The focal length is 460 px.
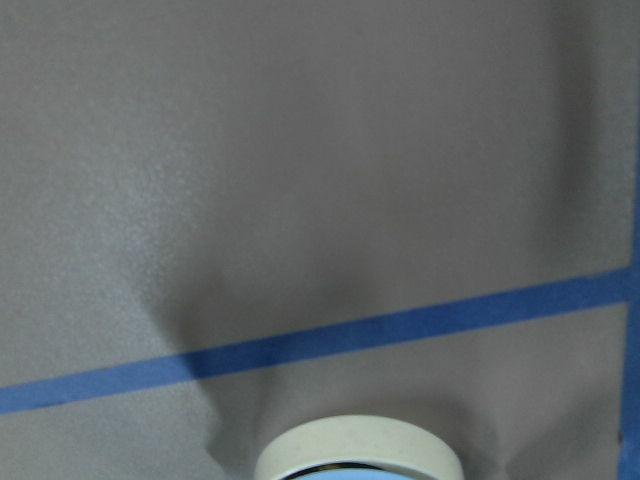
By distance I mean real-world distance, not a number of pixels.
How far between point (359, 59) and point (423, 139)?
0.020 meters

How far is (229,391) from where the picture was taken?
13.2 cm

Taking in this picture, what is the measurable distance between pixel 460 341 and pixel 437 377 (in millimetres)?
14

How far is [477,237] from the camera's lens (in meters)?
0.104

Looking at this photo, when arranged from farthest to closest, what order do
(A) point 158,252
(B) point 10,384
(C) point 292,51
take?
(B) point 10,384, (A) point 158,252, (C) point 292,51

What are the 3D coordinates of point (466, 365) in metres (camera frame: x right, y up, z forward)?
(0.039, -0.033, 0.124)

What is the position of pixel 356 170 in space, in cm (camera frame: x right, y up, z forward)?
(0.8, 1.5, 9.6)

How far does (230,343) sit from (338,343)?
29 mm

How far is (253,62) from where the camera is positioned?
0.085 m

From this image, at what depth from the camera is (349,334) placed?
0.120m

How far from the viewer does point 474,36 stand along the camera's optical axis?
0.268ft

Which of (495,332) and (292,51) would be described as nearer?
(292,51)

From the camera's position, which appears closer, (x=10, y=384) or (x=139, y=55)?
(x=139, y=55)

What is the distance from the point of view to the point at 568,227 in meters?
0.101

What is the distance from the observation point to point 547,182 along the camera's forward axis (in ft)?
0.316

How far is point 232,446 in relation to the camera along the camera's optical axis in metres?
0.145

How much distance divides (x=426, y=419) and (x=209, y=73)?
10.9 cm

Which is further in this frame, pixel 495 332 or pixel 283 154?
pixel 495 332

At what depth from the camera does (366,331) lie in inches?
4.68

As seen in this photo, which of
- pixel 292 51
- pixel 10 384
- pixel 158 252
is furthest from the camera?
pixel 10 384

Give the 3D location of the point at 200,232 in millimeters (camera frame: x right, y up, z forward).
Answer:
(-27, 2, 106)

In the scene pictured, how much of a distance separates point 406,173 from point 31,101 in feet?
0.249

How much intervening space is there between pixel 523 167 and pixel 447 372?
5.9cm
